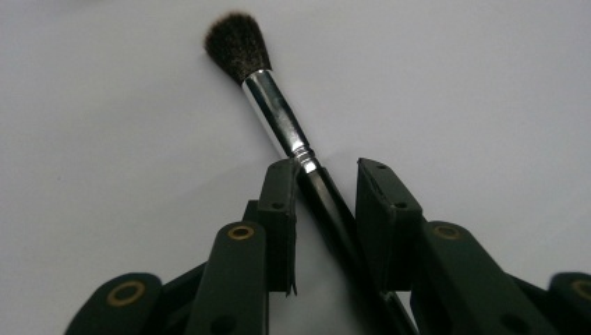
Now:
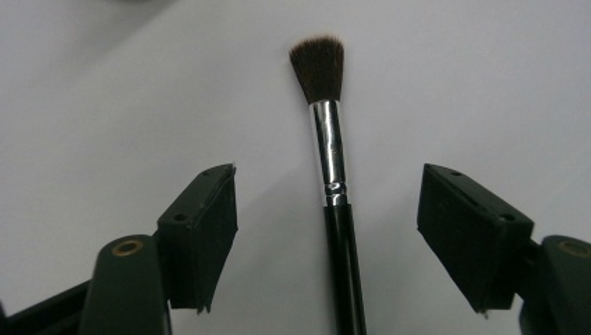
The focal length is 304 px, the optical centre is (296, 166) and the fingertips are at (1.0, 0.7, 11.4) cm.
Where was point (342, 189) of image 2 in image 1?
[310, 153]
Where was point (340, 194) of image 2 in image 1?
[310, 158]
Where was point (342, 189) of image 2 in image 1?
[310, 153]
